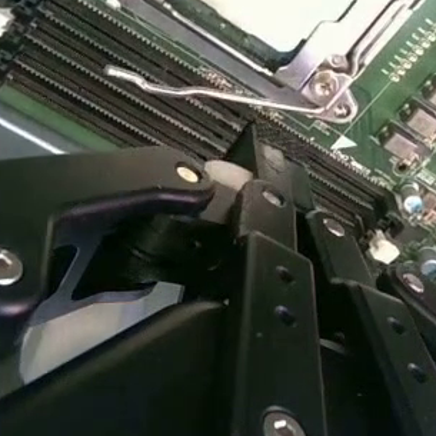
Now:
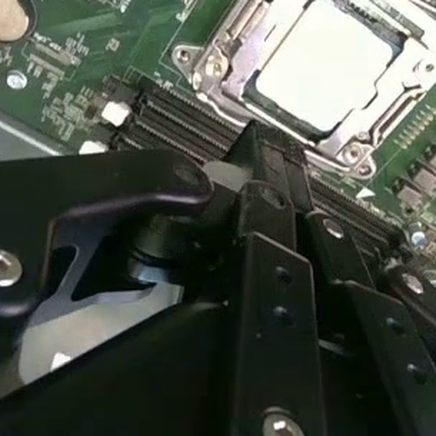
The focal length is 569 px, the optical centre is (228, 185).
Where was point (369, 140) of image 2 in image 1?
[346, 68]
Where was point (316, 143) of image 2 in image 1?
[273, 71]
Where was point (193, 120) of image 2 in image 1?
[107, 38]
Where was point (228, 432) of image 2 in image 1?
on the gripper
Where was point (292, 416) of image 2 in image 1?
on the gripper
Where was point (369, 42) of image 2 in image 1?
out of view
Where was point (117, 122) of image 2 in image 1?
out of view
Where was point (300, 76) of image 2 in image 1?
out of view
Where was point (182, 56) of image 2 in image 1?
out of view
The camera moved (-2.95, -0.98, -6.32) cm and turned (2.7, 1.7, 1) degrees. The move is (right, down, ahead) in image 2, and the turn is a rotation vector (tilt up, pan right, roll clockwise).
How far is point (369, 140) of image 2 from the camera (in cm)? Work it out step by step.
Match in image 1: (346, 68)
Lens distortion: small
Without the rotation = (346, 68) rotated by (-2.7, -1.7, -1) degrees = (326, 94)
Disparity in y = 94 - 140 = -46 px
Pixels from centre = 94 - 185 = -91 px
Depth = (focal length × move down - pixels from centre × move ahead) / disparity = (569 × (-0.98) - (-91) × (-6.32)) / (-46) = (-557.62 - 575.12) / (-46) = -1132.74 / (-46) = 24.6 cm
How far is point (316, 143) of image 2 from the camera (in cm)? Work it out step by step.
Match in image 1: (273, 71)
Lens distortion: small
Without the rotation = (273, 71) rotated by (-2.7, -1.7, -1) degrees = (254, 98)
Disparity in x = 254 - 316 = -62 px
Pixels from centre = 254 - 228 = 26 px
Depth = (focal length × move right - pixels from centre × move ahead) / disparity = (569 × (-2.95) - 26 × (-6.32)) / (-62) = (-1678.55 - (-164.32)) / (-62) = -1514.23 / (-62) = 24.4 cm
